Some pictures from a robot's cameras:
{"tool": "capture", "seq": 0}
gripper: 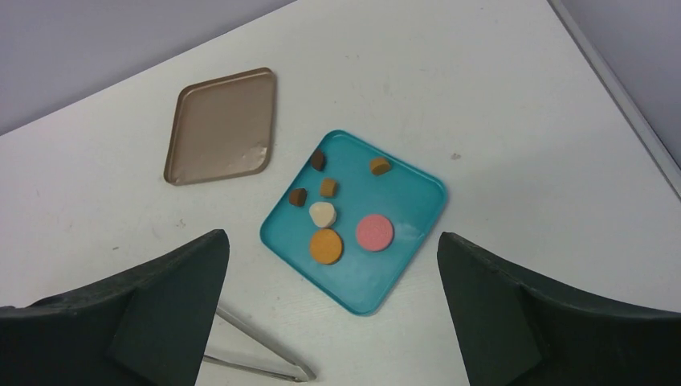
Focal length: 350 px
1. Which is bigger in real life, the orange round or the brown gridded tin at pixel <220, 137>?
the brown gridded tin
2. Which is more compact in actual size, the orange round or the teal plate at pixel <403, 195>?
the orange round
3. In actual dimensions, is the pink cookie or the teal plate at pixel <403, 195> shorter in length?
the pink cookie
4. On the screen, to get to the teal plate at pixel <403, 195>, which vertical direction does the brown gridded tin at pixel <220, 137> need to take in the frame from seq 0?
down
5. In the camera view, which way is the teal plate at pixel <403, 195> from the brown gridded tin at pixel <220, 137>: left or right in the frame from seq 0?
right
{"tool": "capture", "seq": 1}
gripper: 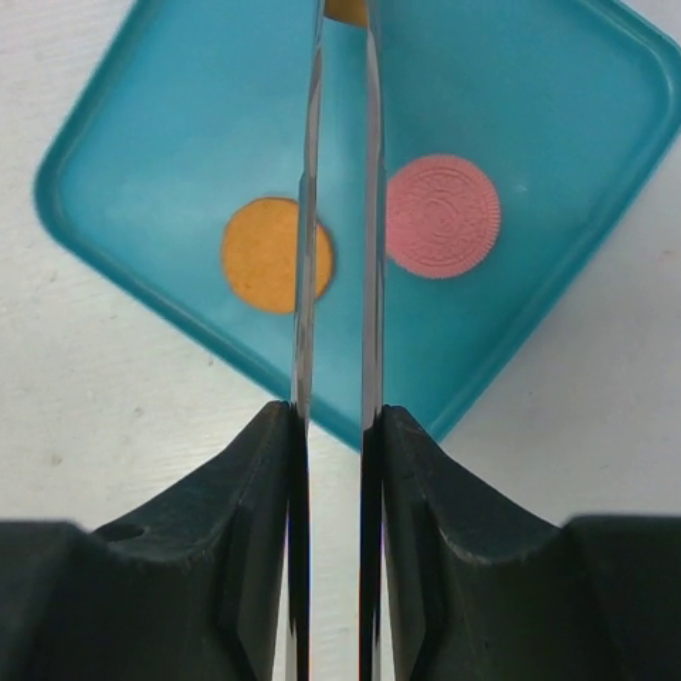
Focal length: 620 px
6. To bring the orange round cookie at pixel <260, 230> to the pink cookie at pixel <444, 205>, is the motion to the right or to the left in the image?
right
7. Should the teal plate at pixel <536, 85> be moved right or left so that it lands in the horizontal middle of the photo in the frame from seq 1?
left
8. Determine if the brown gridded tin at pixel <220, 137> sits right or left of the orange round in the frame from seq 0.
left
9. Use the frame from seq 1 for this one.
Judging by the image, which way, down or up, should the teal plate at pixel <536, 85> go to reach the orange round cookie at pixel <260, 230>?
down
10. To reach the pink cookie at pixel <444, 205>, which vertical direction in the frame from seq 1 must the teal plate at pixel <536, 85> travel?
down
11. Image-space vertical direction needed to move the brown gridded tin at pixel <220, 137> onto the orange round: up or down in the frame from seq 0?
down
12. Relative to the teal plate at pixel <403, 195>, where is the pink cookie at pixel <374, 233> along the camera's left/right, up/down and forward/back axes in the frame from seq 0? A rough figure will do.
left: 36 mm, down: 45 mm, back: 12 mm
